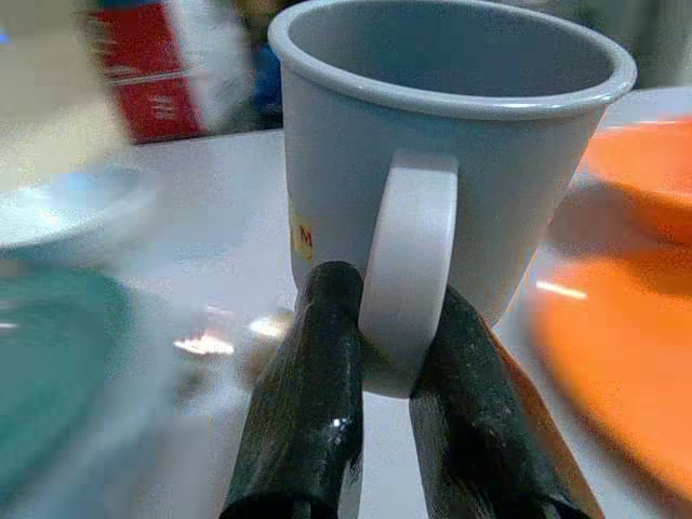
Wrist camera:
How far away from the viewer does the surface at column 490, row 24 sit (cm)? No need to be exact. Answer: 13
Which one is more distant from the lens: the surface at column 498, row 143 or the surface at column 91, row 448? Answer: surface at column 91, row 448
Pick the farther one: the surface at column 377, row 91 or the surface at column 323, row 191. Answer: surface at column 323, row 191
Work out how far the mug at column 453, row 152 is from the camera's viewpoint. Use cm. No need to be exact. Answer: 8
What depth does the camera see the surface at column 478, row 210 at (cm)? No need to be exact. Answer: 9
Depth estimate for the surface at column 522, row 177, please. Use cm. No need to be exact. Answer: 9
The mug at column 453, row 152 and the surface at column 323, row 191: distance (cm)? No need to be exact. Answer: 4
